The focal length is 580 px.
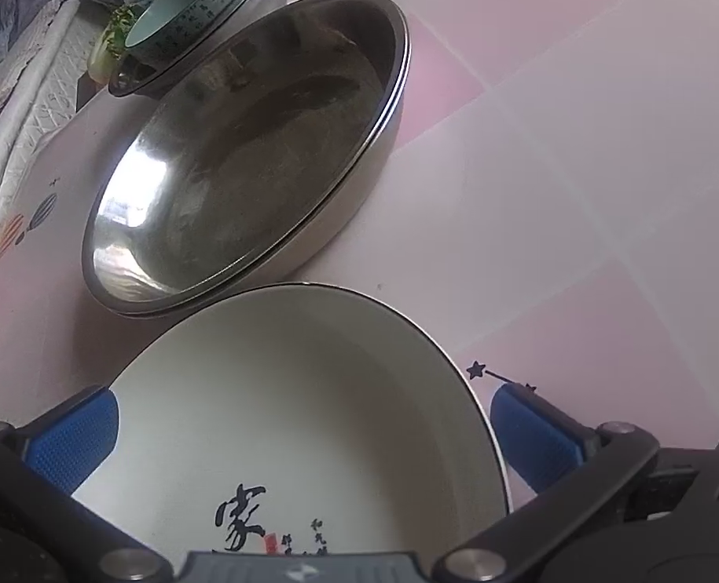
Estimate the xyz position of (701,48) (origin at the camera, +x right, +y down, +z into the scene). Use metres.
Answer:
(0.130, -0.087, 0.179)

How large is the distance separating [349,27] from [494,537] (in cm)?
25.9

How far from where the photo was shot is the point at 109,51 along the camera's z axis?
63.5 cm

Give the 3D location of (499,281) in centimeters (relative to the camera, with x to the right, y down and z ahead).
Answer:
(4.5, -0.3, 18.6)

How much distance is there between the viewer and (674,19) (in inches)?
7.58

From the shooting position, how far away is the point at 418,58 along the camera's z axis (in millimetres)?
271

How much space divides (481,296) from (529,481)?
0.08 m

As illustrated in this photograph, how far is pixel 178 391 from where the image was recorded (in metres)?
0.20

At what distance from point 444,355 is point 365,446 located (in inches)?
1.65

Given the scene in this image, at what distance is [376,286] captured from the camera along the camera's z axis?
0.700 ft

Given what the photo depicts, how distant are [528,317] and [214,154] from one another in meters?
0.22

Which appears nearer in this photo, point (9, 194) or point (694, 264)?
point (694, 264)

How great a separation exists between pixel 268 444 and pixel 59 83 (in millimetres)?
1172

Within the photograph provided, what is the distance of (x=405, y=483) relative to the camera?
152 millimetres

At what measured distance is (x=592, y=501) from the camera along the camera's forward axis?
0.234 ft

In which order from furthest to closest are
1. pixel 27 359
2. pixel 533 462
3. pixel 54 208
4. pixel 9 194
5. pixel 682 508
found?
pixel 9 194 > pixel 54 208 > pixel 27 359 > pixel 533 462 > pixel 682 508

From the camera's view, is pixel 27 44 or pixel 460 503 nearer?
pixel 460 503

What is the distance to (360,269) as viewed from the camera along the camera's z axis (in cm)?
22.2

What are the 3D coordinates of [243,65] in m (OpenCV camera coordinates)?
(-0.066, -0.131, 0.318)

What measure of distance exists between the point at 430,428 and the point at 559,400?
0.131 feet

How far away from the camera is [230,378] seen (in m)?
0.20

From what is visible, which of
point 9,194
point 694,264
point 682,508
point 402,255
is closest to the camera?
point 682,508

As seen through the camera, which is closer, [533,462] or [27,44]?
[533,462]
